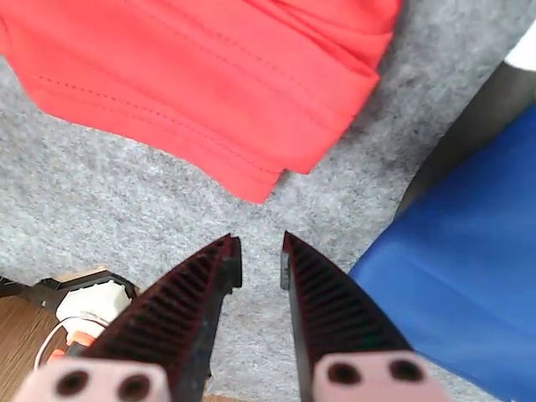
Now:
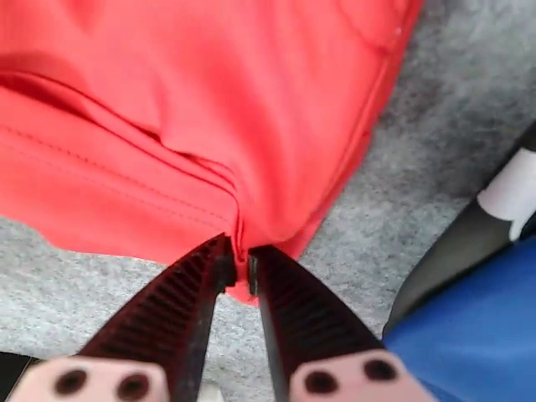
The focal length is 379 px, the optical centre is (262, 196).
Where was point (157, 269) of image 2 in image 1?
[148, 164]
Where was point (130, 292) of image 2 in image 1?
[116, 197]
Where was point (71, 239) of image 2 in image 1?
[60, 104]
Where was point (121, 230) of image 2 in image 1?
[115, 97]
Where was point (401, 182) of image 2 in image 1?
[426, 46]
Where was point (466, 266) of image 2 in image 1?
[487, 142]
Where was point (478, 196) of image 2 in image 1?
[507, 60]
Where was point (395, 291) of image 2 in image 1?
[399, 202]
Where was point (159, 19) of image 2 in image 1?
out of view
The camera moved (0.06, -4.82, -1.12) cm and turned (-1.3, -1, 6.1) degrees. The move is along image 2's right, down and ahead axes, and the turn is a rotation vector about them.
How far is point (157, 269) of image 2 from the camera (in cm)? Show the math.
In image 1: (148, 164)
Lens distortion: small
Without the rotation = (148, 164) rotated by (1.3, 1, -6.1) degrees = (152, 167)
Disparity in y = 167 - 269 = -102 px
Pixels from centre = 167 - 196 = -29 px
Depth = (focal length * move down - pixels from centre * move ahead) / disparity = (379 * (-4.82) - (-29) * (-1.12)) / (-102) = (-1826.78 - 32.48) / (-102) = -1859.26 / (-102) = 18.2 cm
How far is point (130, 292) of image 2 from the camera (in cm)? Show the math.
In image 1: (116, 197)
Lens distortion: small
Without the rotation = (116, 197) rotated by (1.3, 1, -6.1) degrees = (124, 203)
Disparity in y = 203 - 292 = -89 px
Pixels from centre = 203 - 196 = 7 px
Depth = (focal length * move down - pixels from centre * move ahead) / disparity = (379 * (-4.82) - 7 * (-1.12)) / (-89) = (-1826.78 - (-7.84)) / (-89) = -1818.94 / (-89) = 20.4 cm
